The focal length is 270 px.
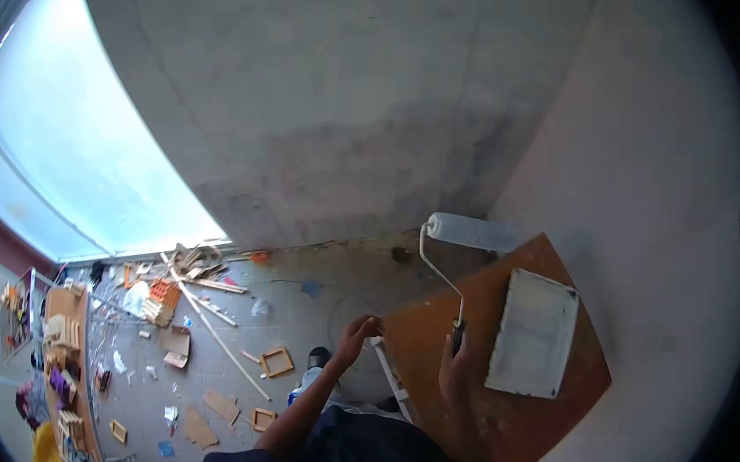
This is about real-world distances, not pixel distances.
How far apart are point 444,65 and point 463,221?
624 millimetres

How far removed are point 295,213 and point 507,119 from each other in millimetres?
1145

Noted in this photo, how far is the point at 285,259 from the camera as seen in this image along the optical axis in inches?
63.95

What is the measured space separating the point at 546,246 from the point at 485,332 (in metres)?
0.416

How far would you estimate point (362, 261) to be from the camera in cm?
166.1

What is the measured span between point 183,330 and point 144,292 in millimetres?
415

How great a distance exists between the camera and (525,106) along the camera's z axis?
36.21 inches

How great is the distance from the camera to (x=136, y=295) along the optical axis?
1.340 m

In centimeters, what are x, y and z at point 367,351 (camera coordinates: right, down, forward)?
(-0.8, 68.3, 141.2)

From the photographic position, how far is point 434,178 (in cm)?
135.8

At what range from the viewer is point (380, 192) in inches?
53.70

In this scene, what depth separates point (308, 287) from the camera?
1.564 meters

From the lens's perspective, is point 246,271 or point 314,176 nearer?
point 314,176

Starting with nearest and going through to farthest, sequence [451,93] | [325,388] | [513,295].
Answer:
1. [325,388]
2. [513,295]
3. [451,93]

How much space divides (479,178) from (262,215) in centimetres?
118.6

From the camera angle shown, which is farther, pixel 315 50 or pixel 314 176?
pixel 314 176

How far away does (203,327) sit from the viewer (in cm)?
136.5

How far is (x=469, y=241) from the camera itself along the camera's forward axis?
1.734 ft

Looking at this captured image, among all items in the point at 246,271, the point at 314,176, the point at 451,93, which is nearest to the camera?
the point at 451,93

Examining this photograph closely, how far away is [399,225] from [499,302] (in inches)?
40.51

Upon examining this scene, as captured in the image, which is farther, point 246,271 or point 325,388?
point 246,271

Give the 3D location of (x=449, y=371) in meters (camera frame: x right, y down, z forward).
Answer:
(0.156, 0.268, 0.450)

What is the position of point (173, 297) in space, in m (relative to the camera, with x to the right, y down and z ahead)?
(-1.278, 0.451, 1.374)
